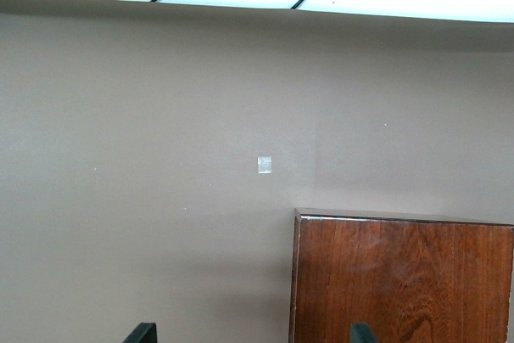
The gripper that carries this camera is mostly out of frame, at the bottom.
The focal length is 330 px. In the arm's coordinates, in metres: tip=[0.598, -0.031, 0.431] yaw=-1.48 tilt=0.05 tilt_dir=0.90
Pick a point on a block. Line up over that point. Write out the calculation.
Block: pixel (425, 279)
Where the gripper would land: (277, 227)
Offset right in the image ≈ 0.182 m
Offset up in the image ≈ -0.041 m
Image right, in the arm's axes = (cos(yaw), sin(yaw)) = (cos(-1.48), sin(-1.48)) = (0.091, -0.996)
Image up, in the arm's axes = (-sin(yaw), cos(yaw)) = (0.996, 0.091)
Move = offset right * image right + offset up * image up = 0.182 * (0.091, -0.996) + (-0.041) * (0.996, 0.091) = (-0.024, -0.185) m
Goal = tip + move = (0.598, -0.031) + (-0.024, -0.185) = (0.574, -0.216) m
Distance to move = sqrt((-0.024)^2 + (-0.185)^2) = 0.187 m
Lined up already (within 0.02 m)? 0.187 >= 0.02, so no
